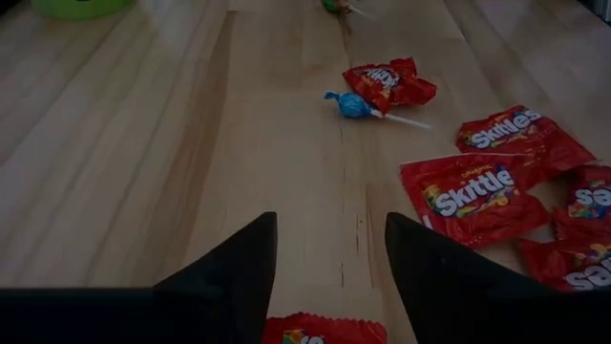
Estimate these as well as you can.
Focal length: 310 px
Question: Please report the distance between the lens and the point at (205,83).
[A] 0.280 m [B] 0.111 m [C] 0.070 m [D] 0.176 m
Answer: A

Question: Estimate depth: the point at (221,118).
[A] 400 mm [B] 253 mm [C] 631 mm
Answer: B

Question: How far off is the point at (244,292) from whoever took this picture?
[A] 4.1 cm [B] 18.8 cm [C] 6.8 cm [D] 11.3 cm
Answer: C

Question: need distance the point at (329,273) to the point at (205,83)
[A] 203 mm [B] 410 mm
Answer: A

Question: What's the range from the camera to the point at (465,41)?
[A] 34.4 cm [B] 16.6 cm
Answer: A

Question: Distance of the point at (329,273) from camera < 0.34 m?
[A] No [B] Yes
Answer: B

